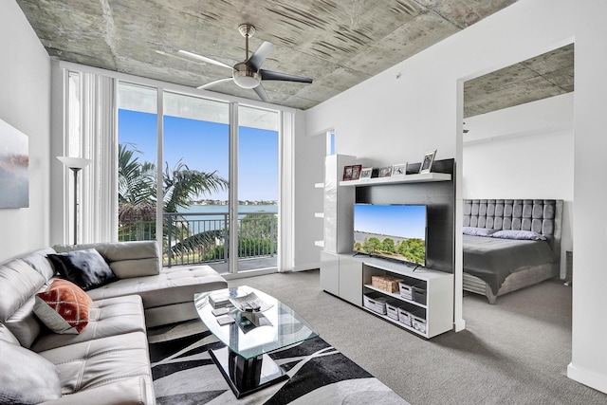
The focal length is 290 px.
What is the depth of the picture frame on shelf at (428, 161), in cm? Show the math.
Endpoints: (431, 150), (423, 173)
Physical size ~ 23.8 cm
Size in pixels = sqrt((431 - 423)**2 + (173 - 150)**2) = 24 px
Depth = focal length * physical size / size in pixels = 290 * 23.8 / 24 = 287.6 cm
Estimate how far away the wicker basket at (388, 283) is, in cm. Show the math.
Endpoints: (371, 279), (399, 287)
Physical size ~ 30.8 cm
Size in pixels = sqrt((399 - 371)**2 + (287 - 279)**2) = 29 px
Depth = focal length * physical size / size in pixels = 290 * 30.8 / 29 = 308.0 cm
